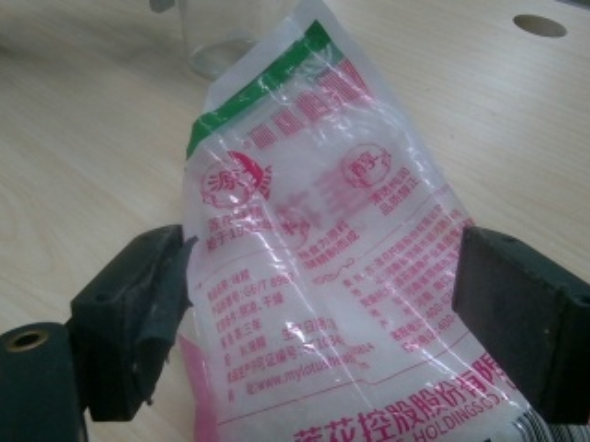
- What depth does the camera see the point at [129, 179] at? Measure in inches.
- 8.5 in
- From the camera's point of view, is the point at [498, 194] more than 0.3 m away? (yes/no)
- no
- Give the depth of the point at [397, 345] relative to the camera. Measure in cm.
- 11.6 cm
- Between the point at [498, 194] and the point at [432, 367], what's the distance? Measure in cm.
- 16.0 cm
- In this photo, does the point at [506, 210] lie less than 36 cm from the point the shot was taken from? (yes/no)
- yes
